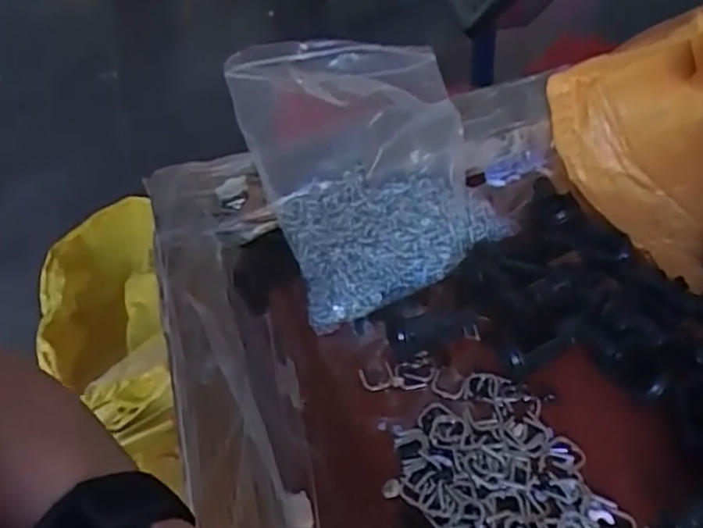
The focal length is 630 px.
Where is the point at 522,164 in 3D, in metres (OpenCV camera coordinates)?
(0.132, -0.077, 0.483)

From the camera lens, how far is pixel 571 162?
455mm

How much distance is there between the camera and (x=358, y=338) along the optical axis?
1.280 feet

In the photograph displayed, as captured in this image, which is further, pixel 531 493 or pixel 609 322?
pixel 609 322

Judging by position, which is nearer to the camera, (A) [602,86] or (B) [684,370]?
(B) [684,370]

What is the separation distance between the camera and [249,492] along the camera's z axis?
30.2 centimetres

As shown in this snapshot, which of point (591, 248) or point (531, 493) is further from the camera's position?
point (591, 248)

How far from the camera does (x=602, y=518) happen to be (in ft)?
0.96

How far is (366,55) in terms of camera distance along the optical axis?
0.51 meters

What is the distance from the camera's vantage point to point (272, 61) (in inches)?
19.78

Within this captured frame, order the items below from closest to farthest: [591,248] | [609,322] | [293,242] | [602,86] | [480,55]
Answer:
[609,322] → [591,248] → [293,242] → [602,86] → [480,55]

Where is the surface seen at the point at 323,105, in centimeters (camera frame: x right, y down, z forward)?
(-2.1, -12.2, 47.9)

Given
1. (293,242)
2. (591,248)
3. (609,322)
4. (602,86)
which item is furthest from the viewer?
(602,86)

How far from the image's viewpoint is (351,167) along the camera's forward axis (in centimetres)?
44.4

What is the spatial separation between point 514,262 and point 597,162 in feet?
0.45

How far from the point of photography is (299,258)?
41.8 centimetres

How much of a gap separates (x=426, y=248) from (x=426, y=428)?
0.399ft

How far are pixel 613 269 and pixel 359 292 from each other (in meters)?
0.15

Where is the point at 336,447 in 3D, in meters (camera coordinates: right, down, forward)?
(-0.008, 0.099, 0.338)

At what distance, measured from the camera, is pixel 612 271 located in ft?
1.22

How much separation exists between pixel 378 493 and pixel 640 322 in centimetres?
17.2

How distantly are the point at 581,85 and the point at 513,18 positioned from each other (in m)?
0.50

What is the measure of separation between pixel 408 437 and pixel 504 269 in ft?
0.39
